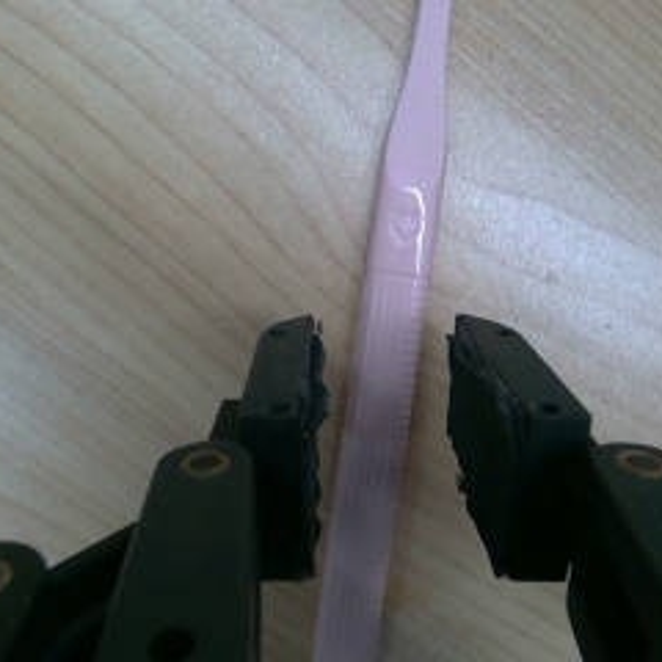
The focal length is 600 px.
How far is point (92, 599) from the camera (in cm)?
6.2
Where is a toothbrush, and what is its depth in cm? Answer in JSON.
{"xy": [376, 426], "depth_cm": 12.3}
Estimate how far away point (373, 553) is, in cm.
12.4
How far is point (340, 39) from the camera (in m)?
0.120
